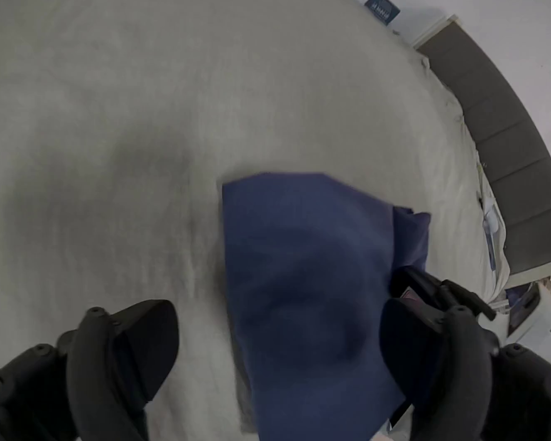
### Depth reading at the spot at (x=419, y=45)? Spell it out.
eighty-two centimetres

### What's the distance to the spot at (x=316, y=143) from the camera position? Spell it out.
twenty-one centimetres

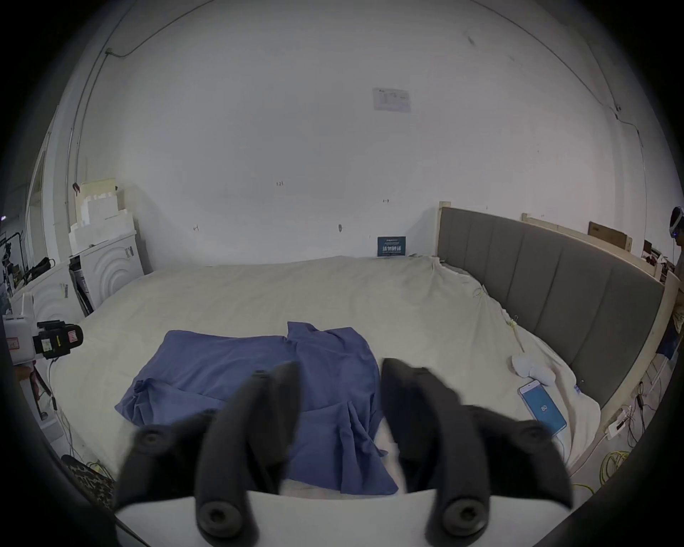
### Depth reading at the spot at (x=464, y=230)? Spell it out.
eighty-one centimetres

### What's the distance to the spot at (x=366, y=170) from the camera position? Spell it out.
one hundred six centimetres

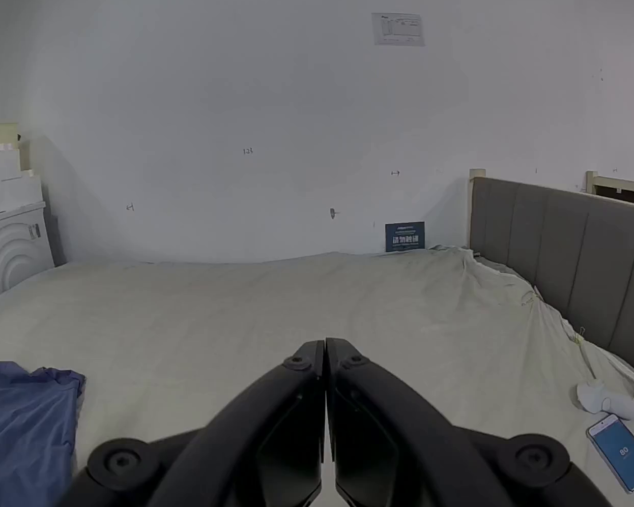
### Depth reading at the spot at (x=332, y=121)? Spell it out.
one hundred nine centimetres

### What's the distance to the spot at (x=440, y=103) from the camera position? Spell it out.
one hundred four centimetres

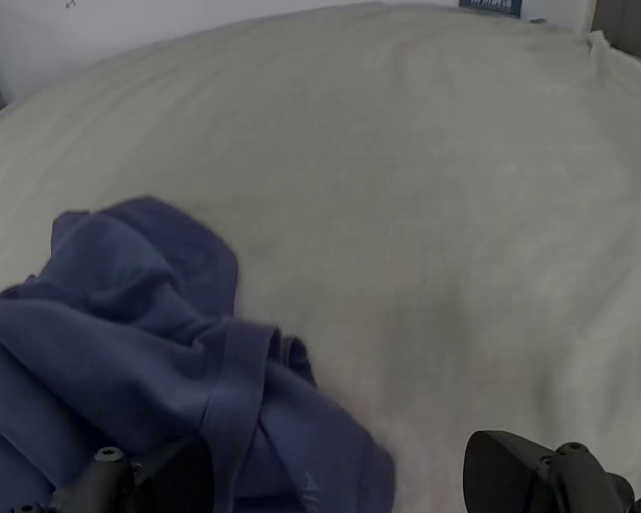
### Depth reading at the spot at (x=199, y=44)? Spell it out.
fifty-eight centimetres

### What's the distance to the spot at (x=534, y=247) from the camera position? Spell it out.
seventeen centimetres

